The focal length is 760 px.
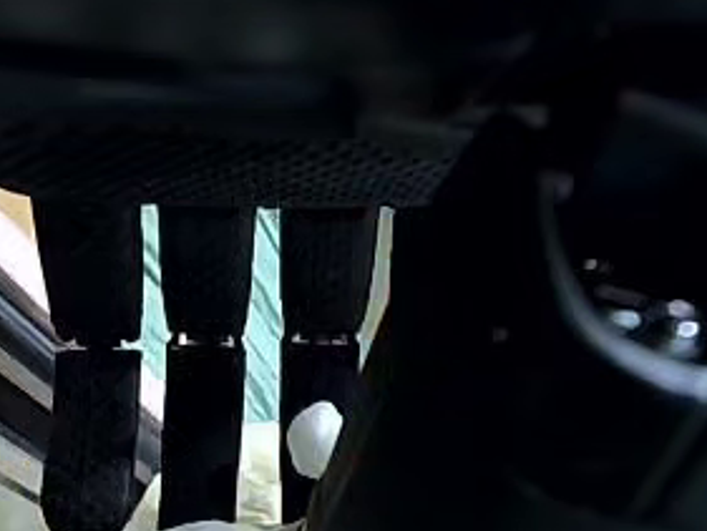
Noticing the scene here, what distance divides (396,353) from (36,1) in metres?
0.03

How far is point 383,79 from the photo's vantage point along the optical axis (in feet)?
0.18

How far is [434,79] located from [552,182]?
1.1 centimetres

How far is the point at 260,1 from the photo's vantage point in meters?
0.05

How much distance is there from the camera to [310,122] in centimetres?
6.4

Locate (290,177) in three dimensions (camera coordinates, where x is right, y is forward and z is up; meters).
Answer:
(-0.007, 0.090, 0.010)

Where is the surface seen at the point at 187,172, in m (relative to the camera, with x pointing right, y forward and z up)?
(-0.019, 0.089, 0.010)

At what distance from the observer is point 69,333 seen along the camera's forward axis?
14.9 cm

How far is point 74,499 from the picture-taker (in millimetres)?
144

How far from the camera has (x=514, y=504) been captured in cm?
4.9

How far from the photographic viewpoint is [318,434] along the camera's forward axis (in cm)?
13.2

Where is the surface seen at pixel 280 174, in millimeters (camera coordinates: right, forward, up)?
(-8, 90, 10)

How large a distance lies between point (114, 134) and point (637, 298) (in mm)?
56

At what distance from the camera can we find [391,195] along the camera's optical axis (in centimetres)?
9.3

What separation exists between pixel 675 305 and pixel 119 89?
0.133 ft

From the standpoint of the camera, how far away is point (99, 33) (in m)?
0.05

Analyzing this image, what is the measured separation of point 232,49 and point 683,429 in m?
0.04
